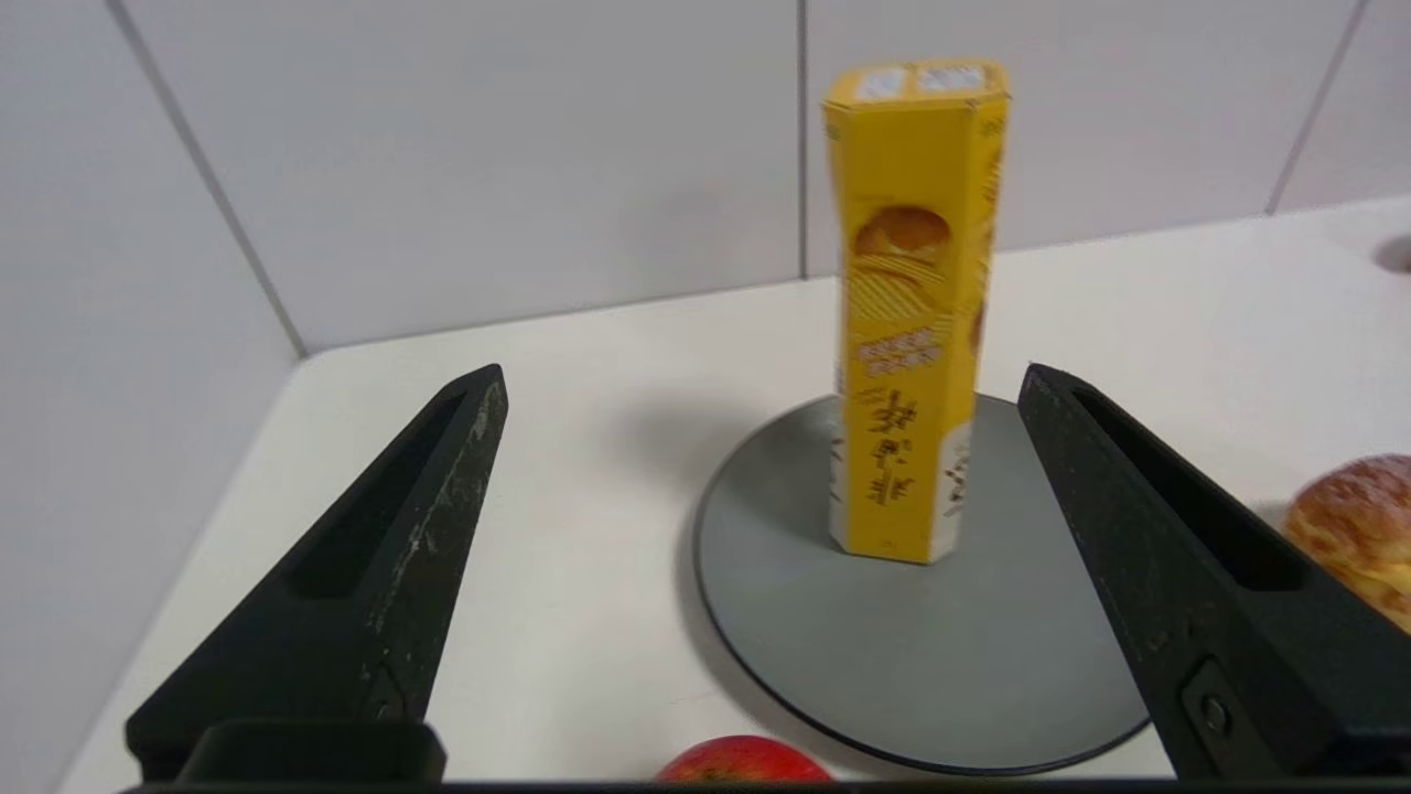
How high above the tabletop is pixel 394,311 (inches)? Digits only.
0.9

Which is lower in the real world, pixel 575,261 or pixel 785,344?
pixel 785,344

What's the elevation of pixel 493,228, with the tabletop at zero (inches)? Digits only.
3.2

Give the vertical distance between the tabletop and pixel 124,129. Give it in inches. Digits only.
7.7

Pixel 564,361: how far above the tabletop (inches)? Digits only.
0.0

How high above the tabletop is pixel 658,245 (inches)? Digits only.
1.9

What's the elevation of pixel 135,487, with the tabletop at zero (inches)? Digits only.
2.3

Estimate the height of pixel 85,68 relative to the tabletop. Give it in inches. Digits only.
9.0

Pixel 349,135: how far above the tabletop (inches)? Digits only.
6.3

